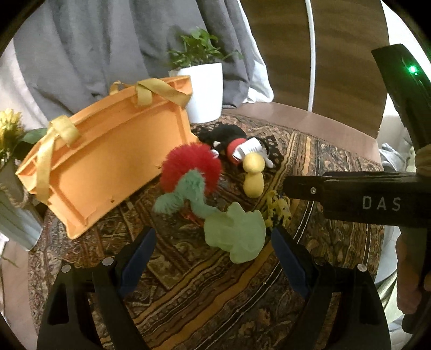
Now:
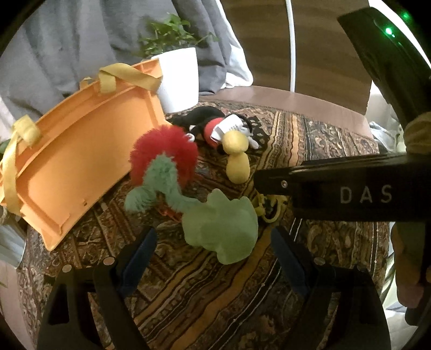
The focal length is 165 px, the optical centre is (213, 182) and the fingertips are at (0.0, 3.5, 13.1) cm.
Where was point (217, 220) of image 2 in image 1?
[233, 227]
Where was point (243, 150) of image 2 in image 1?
[260, 170]
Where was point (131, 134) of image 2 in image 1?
[160, 144]
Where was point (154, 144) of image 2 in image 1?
[185, 159]
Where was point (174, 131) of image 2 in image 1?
[203, 149]
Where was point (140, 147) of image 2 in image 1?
[173, 159]
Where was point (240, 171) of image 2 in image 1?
[255, 188]
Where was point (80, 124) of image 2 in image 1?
[115, 130]
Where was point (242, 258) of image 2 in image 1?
[251, 259]
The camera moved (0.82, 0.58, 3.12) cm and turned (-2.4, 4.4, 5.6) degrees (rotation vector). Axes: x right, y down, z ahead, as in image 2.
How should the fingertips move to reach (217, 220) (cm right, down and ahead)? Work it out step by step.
Same point in image 1: (233, 227)
Lens distortion: small
Without the rotation = (233, 227) rotated by (2.4, -4.4, -5.6) degrees = (224, 218)
Disparity in x = 224 − 217 = 7 px, too small to triangulate
Depth by eye ≈ 11.2 cm
Right of the camera = (x − centre x) × depth / focal length = (217 − 213) × 11.2 / 165 = 0.3 cm
Down from the camera = (y − centre y) × depth / focal length = (220 − 182) × 11.2 / 165 = 2.6 cm
From the fingertips = (right, down, depth) − fingertips = (0.3, 2.6, 11.2) − (0.0, 3.5, 13.1) = (0.3, -0.9, -1.9) cm
Between the fingers? maybe
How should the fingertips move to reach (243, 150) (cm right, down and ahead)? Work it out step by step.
Same point in image 1: (260, 170)
Lens distortion: small
Without the rotation = (260, 170) rotated by (2.4, -4.4, -5.6) degrees = (245, 159)
Disparity in y = 159 − 150 = 9 px, too small to triangulate
Depth by eye ≈ 15.8 cm
Right of the camera = (x − centre x) × depth / focal length = (243 − 213) × 15.8 / 165 = 2.9 cm
Down from the camera = (y − centre y) × depth / focal length = (150 − 182) × 15.8 / 165 = -3.1 cm
From the fingertips = (right, down, depth) − fingertips = (2.9, -3.1, 15.8) − (0.0, 3.5, 13.1) = (2.9, -6.6, 2.7) cm
Between the fingers? no
